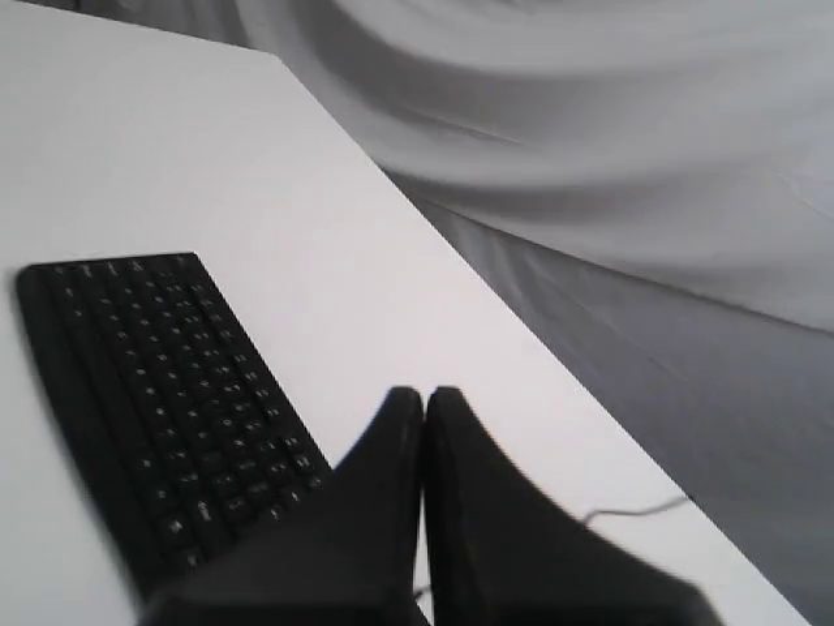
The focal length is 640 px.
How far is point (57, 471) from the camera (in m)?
0.399
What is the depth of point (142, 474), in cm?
40.0
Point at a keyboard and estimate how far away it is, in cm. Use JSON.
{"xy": [157, 390], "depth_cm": 45.3}
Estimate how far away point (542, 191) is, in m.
1.312
